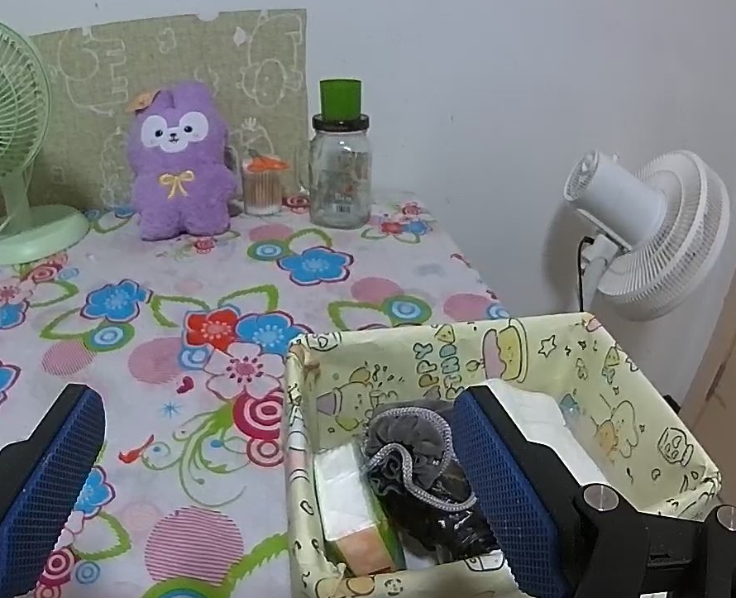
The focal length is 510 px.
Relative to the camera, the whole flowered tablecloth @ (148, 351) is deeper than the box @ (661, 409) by 176 mm.
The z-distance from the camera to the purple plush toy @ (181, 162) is 584 mm.
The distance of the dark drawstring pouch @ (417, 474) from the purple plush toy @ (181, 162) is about 508 mm.
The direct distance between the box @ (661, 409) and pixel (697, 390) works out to 1211 mm.
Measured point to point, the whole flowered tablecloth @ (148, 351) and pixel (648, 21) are 952 mm apart.
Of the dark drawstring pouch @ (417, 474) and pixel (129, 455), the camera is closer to the dark drawstring pouch @ (417, 474).
